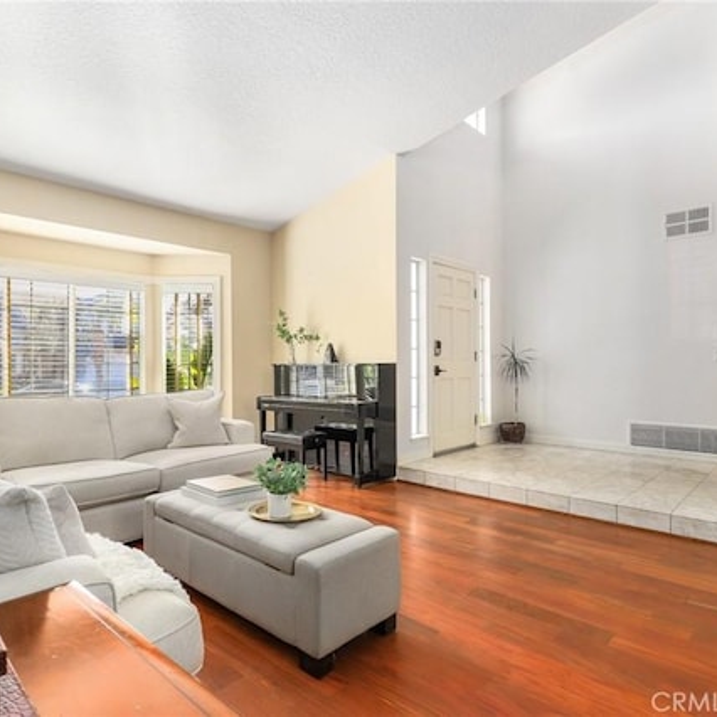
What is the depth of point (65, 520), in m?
1.44
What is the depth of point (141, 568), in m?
1.53
